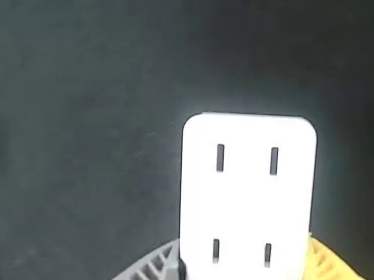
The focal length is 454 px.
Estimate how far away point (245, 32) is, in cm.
15.9
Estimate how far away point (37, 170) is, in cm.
17.5
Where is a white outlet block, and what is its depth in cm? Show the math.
Location: (248, 220)
Edges: (180, 224), (308, 229)
Size in the image = √((308 − 180)² + (229 − 224)²) = 128 px
True size ≈ 3.4 cm
Distance = focal length × true size / size in the image = 454 × 3.4 / 128 = 12.1 cm
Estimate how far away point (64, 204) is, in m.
0.178
